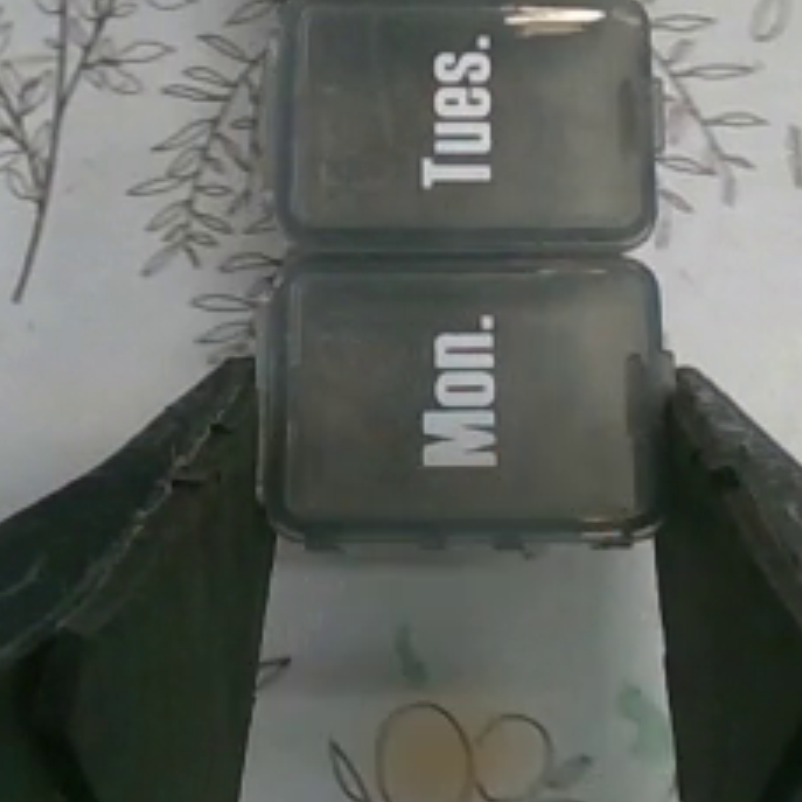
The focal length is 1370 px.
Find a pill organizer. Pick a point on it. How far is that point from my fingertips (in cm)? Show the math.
Where the fingertips would meet: at (460, 403), depth ≈ 14.9 cm
Pill organizer: at (460, 369), depth ≈ 13.1 cm
Ahead = object depth - fingertip depth = 13.1 - 14.9 = -1.8 cm
Right of the fingertips ≈ 0.0 cm
Down from the fingertips ≈ -0.6 cm
Total distance = sqrt(ahead^2 + right^2 + down^2) = sqrt((-1.8)^2 + 0.0^2 + (-0.6)^2) = 1.9 cm
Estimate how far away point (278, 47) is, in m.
0.141
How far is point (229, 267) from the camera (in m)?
0.163
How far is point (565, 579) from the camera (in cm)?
15.9
